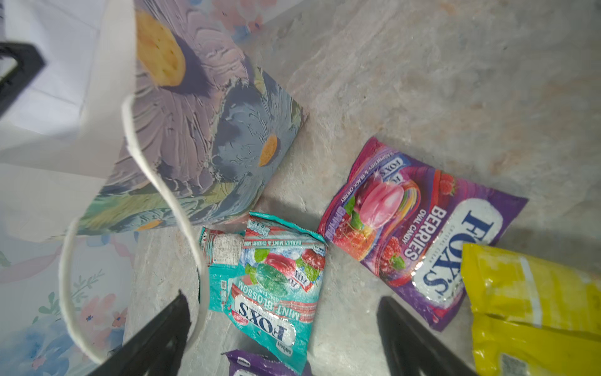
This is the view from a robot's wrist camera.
Input: in the cam frame, jaws up or down toward the purple-red packet at (247, 364)
Reply in plain English.
Output: Down in the wrist-cam view.
Input: Looking at the image, is the purple-red packet at (247, 364) situated on the gripper's left or right? Reply in plain English.
Output: left
Input: What is the current distance between the fingertips and the yellow pouch? Reply in plain English.
Output: It's 7.4 in.
